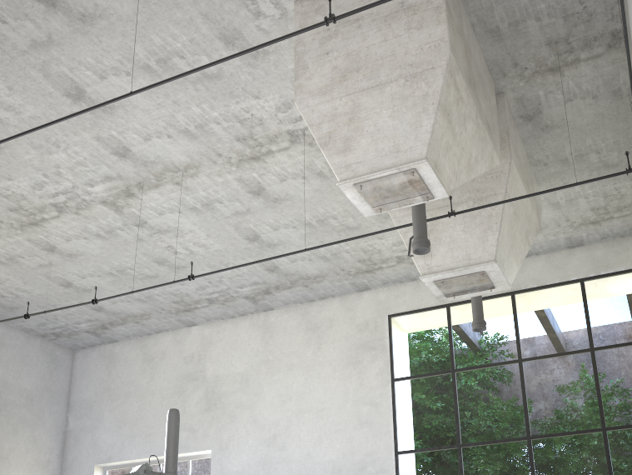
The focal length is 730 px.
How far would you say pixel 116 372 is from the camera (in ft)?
66.3

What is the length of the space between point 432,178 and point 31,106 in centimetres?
668

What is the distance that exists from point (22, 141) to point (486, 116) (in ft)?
24.3

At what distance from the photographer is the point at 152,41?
10434mm

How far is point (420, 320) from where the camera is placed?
30287 mm

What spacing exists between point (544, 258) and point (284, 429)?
721 centimetres

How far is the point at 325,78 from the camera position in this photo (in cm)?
900

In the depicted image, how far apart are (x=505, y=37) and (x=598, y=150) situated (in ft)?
11.3

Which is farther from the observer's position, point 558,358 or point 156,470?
point 558,358

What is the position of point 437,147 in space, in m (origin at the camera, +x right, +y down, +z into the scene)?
(1.33, -0.97, 8.13)

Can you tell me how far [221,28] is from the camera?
10223 mm

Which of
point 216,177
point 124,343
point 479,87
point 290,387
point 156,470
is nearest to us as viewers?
point 479,87

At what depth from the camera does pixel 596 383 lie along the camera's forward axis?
1432cm

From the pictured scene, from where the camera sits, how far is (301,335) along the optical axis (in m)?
18.0

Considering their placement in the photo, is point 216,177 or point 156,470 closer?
point 216,177

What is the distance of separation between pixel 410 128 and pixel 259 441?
36.8 ft

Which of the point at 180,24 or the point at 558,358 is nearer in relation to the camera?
the point at 180,24

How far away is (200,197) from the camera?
13.9m

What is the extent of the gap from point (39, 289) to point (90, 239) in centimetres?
309

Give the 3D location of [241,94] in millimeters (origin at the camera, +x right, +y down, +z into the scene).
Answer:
(-1103, -2089, 11382)

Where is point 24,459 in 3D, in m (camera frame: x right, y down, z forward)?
(-7.53, 5.71, 18.65)

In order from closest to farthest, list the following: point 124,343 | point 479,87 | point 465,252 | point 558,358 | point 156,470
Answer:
point 479,87 < point 465,252 < point 124,343 < point 156,470 < point 558,358

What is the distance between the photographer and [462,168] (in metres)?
8.87
